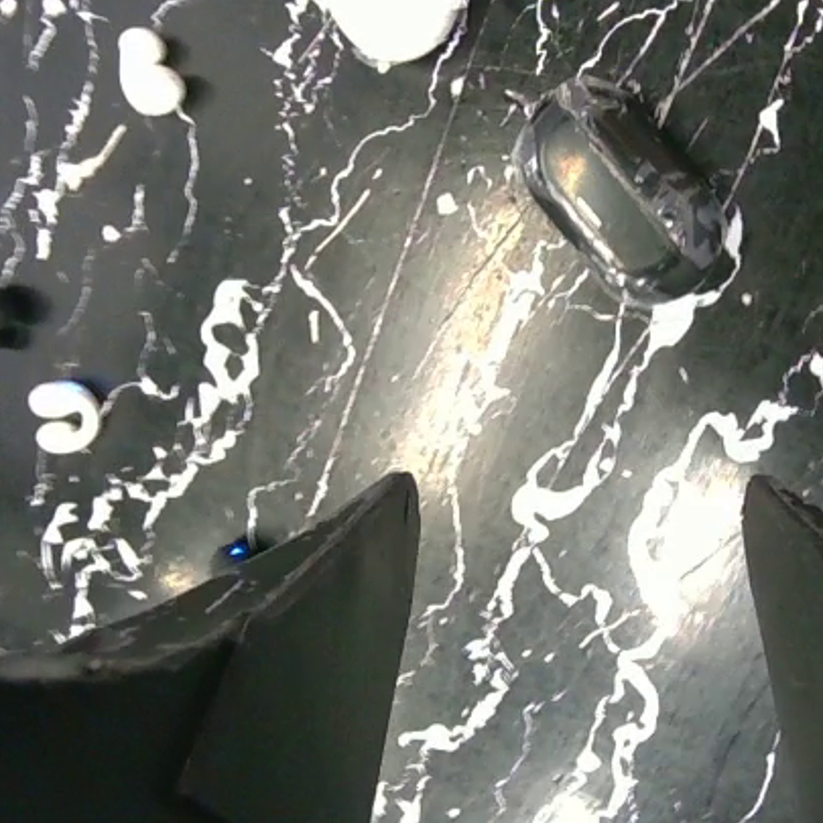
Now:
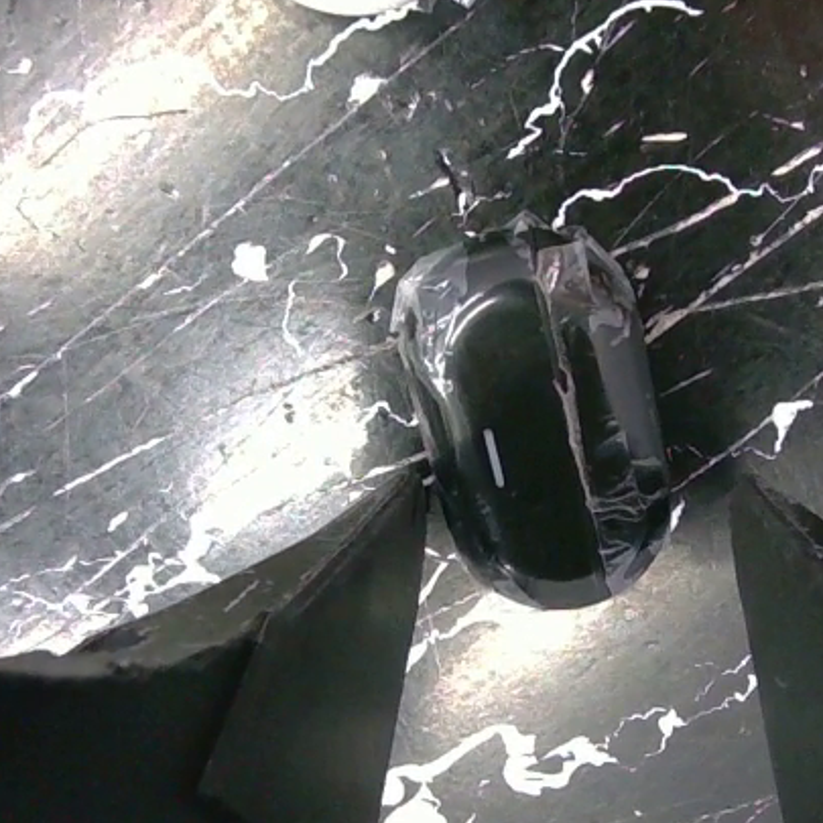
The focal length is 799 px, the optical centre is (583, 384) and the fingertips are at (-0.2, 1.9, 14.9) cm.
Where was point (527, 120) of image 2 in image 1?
[536, 50]
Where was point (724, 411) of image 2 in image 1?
[729, 137]
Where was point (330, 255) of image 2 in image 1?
[479, 178]
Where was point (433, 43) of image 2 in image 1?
[476, 44]
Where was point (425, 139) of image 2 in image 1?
[495, 91]
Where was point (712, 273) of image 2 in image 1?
[675, 63]
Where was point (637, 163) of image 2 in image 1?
[601, 33]
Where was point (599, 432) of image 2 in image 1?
[632, 166]
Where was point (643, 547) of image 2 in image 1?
[696, 222]
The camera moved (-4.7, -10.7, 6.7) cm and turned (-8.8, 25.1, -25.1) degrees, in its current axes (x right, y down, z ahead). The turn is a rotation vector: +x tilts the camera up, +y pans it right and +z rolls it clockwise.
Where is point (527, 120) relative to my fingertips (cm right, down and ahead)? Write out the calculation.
Same point in image 1: (536, 50)
Lens distortion: small
Without the rotation = (536, 50) rotated by (8.8, -25.1, 25.1) degrees = (357, -212)
Shift in y = -212 - 120 = -332 px
Pixels from centre = -212 - 384 = -596 px
Depth = (focal length * move down - pixels from centre * move ahead) / shift = (799 * (-10.7) - (-596) * 6.7) / (-332) = (-8549.3 - (-3993.2)) / (-332) = -4556.1 / (-332) = 13.7 cm
Right of the camera = (x - centre x) * depth / focal length = (527 - 583) * 13.7 / 799 = -1.0 cm
Down from the camera = (y - centre y) * depth / focal length = (120 - 384) * 13.7 / 799 = -4.5 cm
From the fingertips = (right, down, depth) - fingertips = (-1.0, -4.5, 13.7) - (-0.2, 1.9, 14.9) = (-0.8, -6.4, -1.2) cm
Is that point where the fingertips would close? no
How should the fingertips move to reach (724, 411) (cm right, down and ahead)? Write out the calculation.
Same point in image 1: (729, 137)
Lens distortion: small
Without the rotation = (729, 137) rotated by (8.8, -25.1, 25.1) degrees = (507, 15)
Shift in y = 15 - 411 = -396 px
Pixels from centre = 15 - 384 = -369 px
Depth = (focal length * move down - pixels from centre * move ahead) / shift = (799 * (-10.7) - (-369) * 6.7) / (-396) = (-8549.3 - (-2472.3)) / (-396) = -6077 / (-396) = 15.3 cm
Right of the camera = (x - centre x) * depth / focal length = (724 - 583) * 15.3 / 799 = 2.7 cm
Down from the camera = (y - centre y) * depth / focal length = (411 - 384) * 15.3 / 799 = 0.5 cm
From the fingertips = (right, down, depth) - fingertips = (2.7, 0.5, 15.3) - (-0.2, 1.9, 14.9) = (2.9, -1.4, 0.4) cm
Is that point where the fingertips would close? maybe
